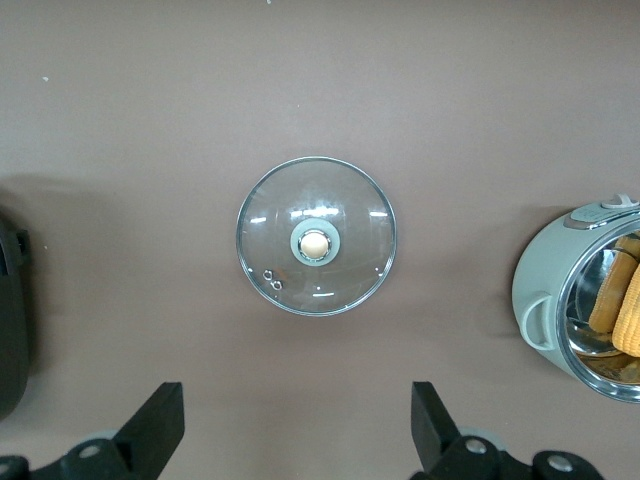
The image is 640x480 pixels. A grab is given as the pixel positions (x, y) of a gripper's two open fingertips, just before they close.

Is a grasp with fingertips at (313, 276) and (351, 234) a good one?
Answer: No

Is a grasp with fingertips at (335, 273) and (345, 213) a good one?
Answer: No

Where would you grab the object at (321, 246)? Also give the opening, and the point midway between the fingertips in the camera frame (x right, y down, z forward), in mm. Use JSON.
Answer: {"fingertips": [[285, 237], [345, 246]], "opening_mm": 90, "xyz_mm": [-11, -4, 571]}

